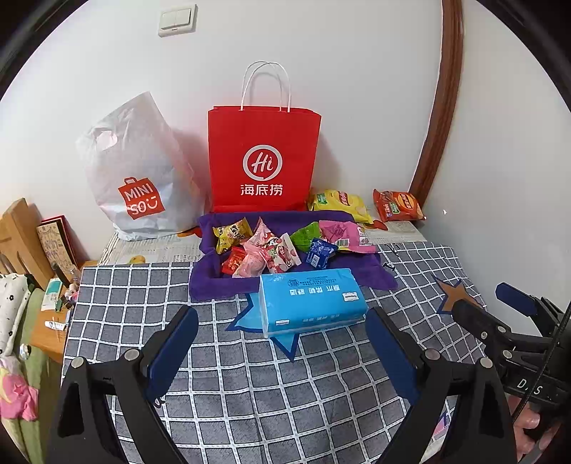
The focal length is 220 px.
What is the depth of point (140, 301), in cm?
32.4
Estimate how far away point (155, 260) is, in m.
0.404
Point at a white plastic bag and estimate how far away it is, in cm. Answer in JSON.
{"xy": [139, 173], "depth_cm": 34.0}
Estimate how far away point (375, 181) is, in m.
0.661
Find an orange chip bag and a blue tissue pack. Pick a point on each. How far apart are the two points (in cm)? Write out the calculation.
Orange chip bag: at (393, 205), depth ~ 62.4 cm
Blue tissue pack: at (310, 300), depth ~ 30.6 cm
Gap across the image ~ 37.6 cm
Depth gap = 62.4 - 30.6 = 31.8 cm
Total distance = sqrt(gap across the image**2 + depth gap**2) = sqrt(37.6**2 + 31.8**2) = 49.2 cm
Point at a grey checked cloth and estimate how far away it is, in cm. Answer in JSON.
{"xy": [238, 403], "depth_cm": 22.8}
